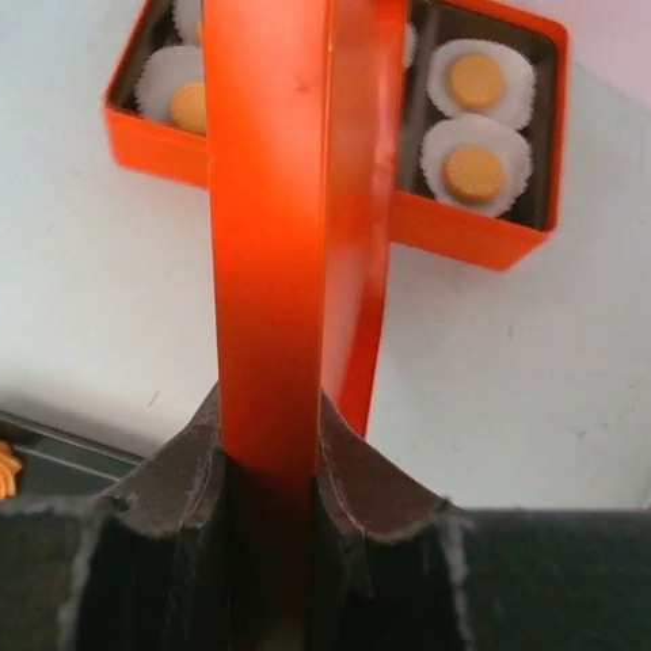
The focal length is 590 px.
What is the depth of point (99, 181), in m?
0.420
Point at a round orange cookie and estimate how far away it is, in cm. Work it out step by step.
Position in the image: (472, 168)
Edge pixels: (444, 174), (503, 174)
Span in the image = 503 − 444 = 59 px
Real span ≈ 4.8 cm
Distance = focal length × real span / span in the image = 590 × 4.8 / 59 = 48.0 cm
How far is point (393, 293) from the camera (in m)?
0.429
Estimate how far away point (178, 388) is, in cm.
38.4
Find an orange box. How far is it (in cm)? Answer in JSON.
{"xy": [437, 227], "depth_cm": 41.3}
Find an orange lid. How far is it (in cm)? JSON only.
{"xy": [305, 54], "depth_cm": 6.8}
